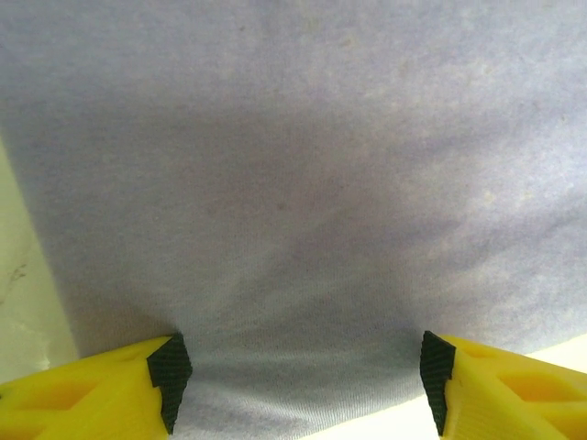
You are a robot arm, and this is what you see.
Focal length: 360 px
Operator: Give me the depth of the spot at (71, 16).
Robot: ~2.7in
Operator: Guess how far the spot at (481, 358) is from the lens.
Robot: ~2.9in
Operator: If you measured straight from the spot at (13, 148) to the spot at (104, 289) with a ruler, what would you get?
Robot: ~1.4in
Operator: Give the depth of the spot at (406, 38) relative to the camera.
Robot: ~3.4in
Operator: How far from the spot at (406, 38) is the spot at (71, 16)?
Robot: ~2.8in
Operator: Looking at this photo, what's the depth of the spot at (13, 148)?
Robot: ~2.8in
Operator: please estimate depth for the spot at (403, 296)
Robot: ~4.4in
